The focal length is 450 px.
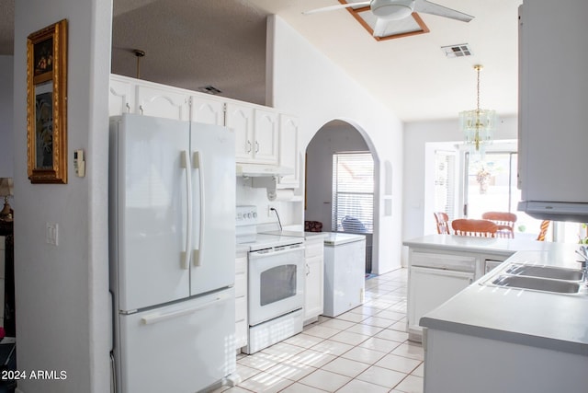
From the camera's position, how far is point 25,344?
2803 millimetres

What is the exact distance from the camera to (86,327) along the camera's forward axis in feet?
7.77

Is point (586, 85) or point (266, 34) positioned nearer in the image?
point (586, 85)

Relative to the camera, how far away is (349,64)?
17.7ft

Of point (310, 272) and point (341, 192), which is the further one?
point (341, 192)

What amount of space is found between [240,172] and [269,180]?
569 mm

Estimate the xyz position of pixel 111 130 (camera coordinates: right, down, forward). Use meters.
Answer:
(-1.01, -0.37, 2.50)

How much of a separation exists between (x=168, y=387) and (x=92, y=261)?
88cm

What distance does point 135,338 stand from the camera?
2.48 m

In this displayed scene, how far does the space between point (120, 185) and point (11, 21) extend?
8.23ft

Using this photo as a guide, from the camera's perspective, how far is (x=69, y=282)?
2.47m

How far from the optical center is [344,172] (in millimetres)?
8359

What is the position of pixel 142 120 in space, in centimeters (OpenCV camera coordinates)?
(-84, -42, 250)

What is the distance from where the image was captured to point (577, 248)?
3.52m

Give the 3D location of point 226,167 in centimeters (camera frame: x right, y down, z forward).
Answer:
(-45, -20, 303)

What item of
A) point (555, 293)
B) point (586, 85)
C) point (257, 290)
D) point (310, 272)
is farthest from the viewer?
point (310, 272)

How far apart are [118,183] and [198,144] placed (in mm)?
579

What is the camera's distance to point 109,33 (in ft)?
7.88

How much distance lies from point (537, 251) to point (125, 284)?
9.39 ft

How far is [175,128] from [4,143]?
120 inches

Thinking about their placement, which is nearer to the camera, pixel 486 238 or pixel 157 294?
pixel 157 294

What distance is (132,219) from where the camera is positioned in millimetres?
2461

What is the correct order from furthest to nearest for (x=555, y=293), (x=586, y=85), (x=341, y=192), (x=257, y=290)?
(x=341, y=192), (x=257, y=290), (x=555, y=293), (x=586, y=85)
